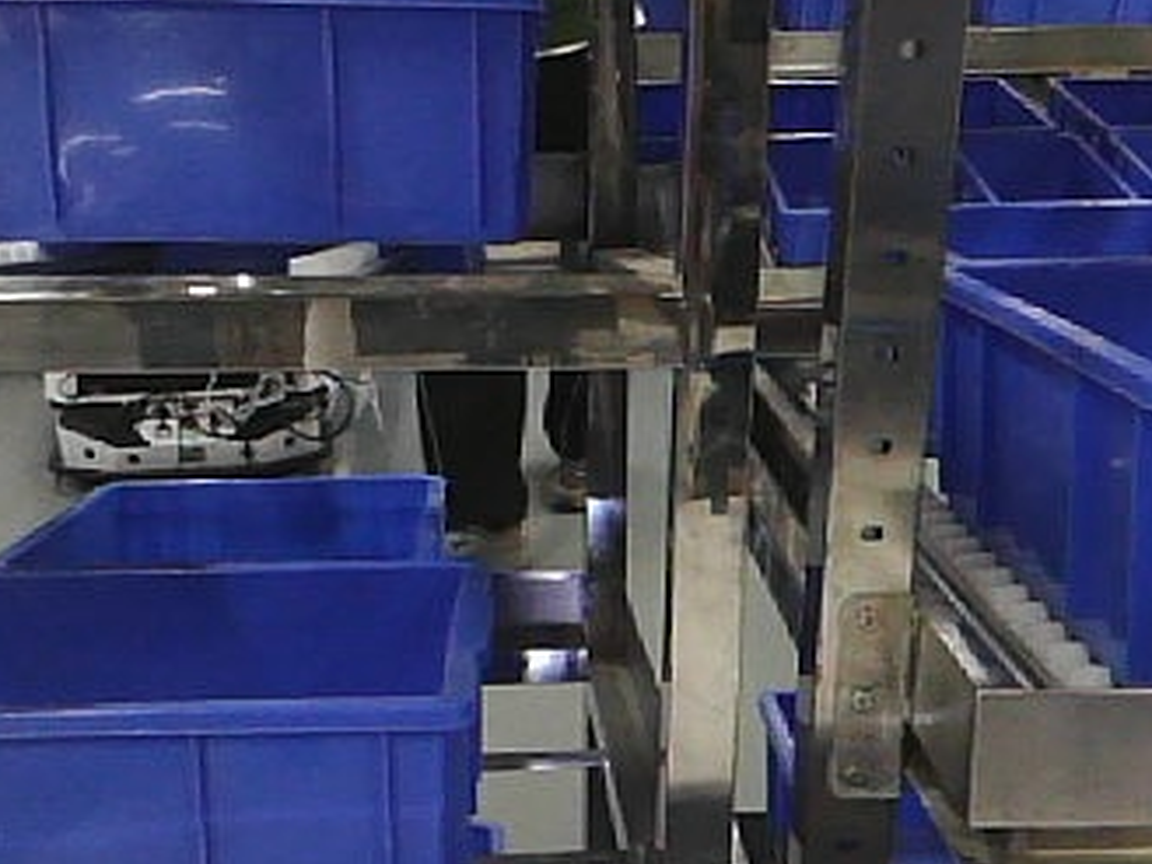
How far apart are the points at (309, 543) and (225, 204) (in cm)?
51.7
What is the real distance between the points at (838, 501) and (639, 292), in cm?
15.6
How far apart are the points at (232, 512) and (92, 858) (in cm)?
74.9
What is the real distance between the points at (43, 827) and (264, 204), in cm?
48.6
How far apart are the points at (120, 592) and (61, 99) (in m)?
0.343
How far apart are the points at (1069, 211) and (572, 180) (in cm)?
51.8
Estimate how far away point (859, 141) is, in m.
0.822
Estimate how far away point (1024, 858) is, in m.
0.859
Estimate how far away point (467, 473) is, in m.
2.993
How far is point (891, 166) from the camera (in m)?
0.823
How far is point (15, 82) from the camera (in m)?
1.184
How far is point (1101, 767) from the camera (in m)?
0.820
